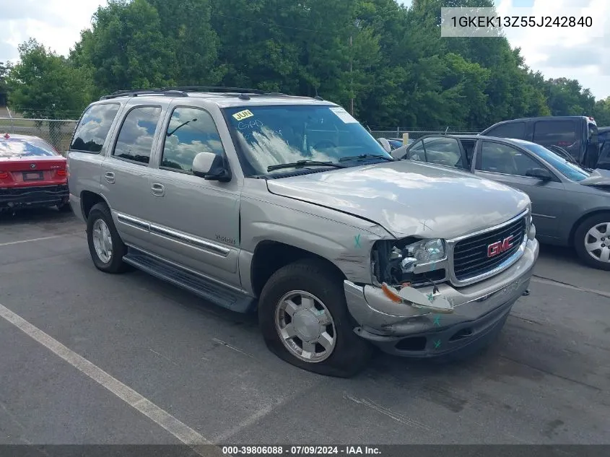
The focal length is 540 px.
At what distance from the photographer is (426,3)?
59031 millimetres

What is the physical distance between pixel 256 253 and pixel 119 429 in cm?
154

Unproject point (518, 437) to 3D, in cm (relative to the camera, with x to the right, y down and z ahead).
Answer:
(125, 122, 316)

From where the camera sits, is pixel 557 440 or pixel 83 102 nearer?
pixel 557 440

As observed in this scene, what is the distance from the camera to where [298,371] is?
396 cm

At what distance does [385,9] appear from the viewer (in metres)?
46.2

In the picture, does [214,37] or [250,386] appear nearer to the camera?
[250,386]

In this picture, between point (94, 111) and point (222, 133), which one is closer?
point (222, 133)

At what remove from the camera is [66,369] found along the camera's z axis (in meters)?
4.00

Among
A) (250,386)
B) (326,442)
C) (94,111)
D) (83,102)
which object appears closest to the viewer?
(326,442)

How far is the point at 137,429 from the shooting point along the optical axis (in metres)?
3.26

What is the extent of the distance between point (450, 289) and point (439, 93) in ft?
157

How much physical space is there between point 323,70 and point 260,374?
3415 centimetres

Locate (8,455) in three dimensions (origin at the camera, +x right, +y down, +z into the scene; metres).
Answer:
(-1.65, 1.26, 3.02)

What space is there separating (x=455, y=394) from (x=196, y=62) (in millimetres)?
28730

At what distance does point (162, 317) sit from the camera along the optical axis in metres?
5.05

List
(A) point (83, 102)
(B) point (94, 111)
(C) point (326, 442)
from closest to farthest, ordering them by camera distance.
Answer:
1. (C) point (326, 442)
2. (B) point (94, 111)
3. (A) point (83, 102)

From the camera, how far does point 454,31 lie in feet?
180

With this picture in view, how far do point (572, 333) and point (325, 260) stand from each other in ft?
8.13

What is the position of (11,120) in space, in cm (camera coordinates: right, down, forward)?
(-932, -343, 1720)

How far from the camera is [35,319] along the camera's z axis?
16.3ft

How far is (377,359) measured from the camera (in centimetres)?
417

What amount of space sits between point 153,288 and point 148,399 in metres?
2.41
